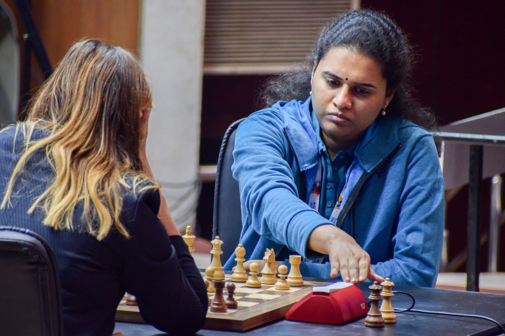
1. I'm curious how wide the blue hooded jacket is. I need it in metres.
0.46 m
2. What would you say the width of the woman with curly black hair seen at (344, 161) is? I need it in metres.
0.43 m
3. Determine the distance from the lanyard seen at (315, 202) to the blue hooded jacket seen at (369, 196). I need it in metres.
0.12 m
